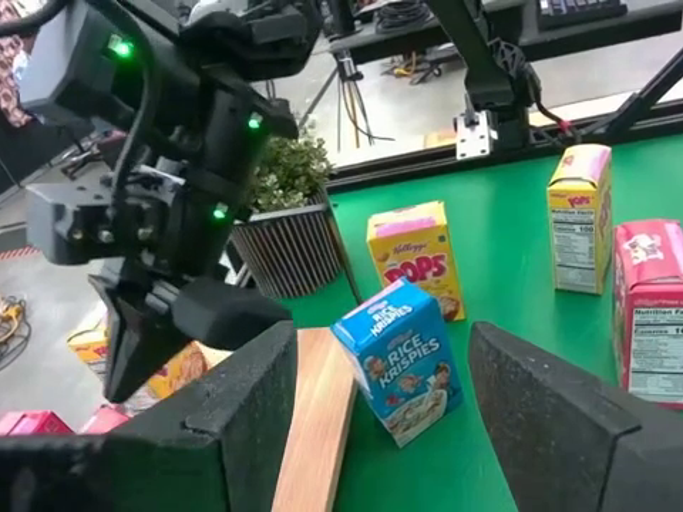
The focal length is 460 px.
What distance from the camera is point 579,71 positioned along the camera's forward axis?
275.5cm

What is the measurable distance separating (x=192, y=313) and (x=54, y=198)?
8.7 cm

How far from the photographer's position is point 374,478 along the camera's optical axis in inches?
14.30

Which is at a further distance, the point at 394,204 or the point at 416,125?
the point at 416,125

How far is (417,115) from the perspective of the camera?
3.155 metres

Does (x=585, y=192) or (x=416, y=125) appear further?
(x=416, y=125)

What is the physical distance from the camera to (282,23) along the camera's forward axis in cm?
26.6

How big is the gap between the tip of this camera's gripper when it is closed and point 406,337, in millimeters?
228

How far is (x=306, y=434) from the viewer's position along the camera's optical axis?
0.363m

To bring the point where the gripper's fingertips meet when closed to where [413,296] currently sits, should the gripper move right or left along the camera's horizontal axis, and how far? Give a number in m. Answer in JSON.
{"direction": "right", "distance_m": 0.042}

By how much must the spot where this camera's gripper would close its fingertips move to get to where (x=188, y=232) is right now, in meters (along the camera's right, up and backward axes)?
(-0.100, 0.034, -0.161)

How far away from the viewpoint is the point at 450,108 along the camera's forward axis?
3.071 meters

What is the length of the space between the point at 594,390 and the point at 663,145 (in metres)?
0.680

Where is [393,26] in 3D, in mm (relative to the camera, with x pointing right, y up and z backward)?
(122, 539, -1081)

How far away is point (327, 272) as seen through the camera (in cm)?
57.9

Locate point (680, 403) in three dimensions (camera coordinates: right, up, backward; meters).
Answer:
(0.245, -0.106, -0.327)

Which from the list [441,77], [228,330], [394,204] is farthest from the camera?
[441,77]

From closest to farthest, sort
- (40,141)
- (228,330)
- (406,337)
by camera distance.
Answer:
(228,330)
(406,337)
(40,141)

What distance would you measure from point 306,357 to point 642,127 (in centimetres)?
56.0

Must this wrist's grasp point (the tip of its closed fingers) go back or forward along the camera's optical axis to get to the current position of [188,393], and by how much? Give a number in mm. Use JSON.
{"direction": "back", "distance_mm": 39}

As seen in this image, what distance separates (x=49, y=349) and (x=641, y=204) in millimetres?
2585

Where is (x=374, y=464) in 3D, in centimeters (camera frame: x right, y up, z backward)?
(2.7, -17.0, -37.3)

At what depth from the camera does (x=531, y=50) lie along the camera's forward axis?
982 mm

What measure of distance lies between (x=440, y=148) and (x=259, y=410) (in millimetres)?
747

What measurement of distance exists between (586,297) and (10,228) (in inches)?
188.59

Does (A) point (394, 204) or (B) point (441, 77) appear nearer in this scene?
(A) point (394, 204)

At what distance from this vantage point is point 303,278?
56.8 cm
